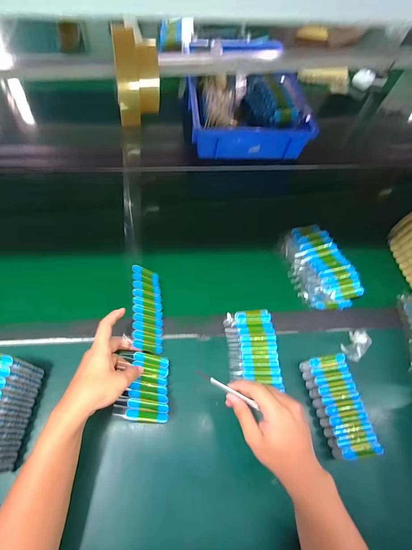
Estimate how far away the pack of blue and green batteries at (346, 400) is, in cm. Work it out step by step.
Endpoints: (320, 356), (360, 457)
Real size: about 18.0 cm
Size in the image = sqrt((360 - 320)^2 + (457 - 356)^2) = 109 px
Focal length: about 280 px
Depth = focal length * real size / size in the image = 280 * 18.0 / 109 = 46.2 cm
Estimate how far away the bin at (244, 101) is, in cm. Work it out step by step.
Endpoints: (185, 128), (318, 128)
Real size: about 36.3 cm
Size in the image = 318 - 185 = 133 px
Depth = focal length * real size / size in the image = 280 * 36.3 / 133 = 76.4 cm
